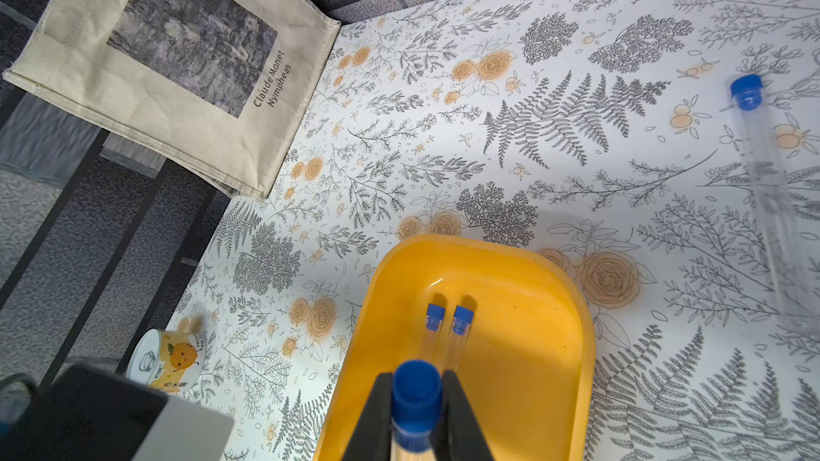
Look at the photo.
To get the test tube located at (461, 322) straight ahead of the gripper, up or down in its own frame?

Down

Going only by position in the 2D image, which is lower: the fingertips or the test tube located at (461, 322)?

The fingertips

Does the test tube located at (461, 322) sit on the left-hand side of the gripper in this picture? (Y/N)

N

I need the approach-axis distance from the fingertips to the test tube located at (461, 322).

About 5.1 in

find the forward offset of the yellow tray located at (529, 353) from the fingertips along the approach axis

About 4.0 in

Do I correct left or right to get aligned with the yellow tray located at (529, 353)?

Right

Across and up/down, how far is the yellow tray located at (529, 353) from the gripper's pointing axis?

Right by 3.4 in and down by 4.1 in

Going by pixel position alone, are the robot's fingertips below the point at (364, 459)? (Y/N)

N

